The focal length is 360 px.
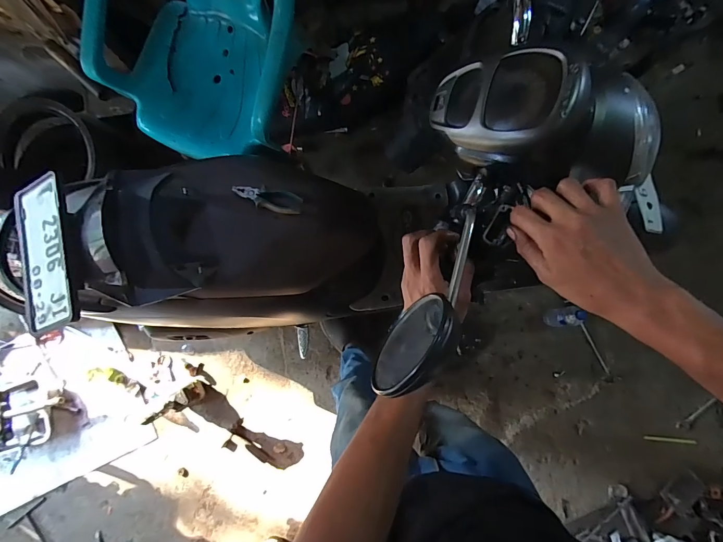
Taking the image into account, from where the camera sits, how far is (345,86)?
1.301 meters

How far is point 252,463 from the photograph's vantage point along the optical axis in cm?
147.4

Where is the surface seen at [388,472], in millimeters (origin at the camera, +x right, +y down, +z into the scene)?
(26, 193, 343)

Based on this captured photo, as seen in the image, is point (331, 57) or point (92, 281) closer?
point (92, 281)

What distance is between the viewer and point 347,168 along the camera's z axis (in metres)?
1.615

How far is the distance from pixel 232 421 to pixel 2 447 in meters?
1.013

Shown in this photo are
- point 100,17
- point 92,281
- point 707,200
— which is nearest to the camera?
point 92,281

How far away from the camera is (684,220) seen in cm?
152.0

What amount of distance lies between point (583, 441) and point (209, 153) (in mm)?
1647

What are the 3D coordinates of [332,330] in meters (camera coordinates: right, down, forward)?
(-0.115, 0.237, 1.427)

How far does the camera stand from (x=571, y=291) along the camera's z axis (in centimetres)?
35.1

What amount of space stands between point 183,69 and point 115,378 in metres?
1.260

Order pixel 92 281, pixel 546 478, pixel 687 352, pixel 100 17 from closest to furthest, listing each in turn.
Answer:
pixel 687 352 < pixel 92 281 < pixel 100 17 < pixel 546 478

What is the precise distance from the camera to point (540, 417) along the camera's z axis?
132.9 centimetres

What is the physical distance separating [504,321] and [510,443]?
446 millimetres

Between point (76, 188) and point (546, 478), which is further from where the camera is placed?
point (546, 478)

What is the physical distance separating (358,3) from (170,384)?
171.9cm

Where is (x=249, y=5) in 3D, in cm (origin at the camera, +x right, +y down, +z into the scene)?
(-31.4, -74.5, 100.7)

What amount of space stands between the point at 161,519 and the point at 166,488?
11.5 cm

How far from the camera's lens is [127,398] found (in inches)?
60.31

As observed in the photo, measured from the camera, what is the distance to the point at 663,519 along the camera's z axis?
123.5cm

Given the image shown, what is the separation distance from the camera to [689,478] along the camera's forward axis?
1254 mm
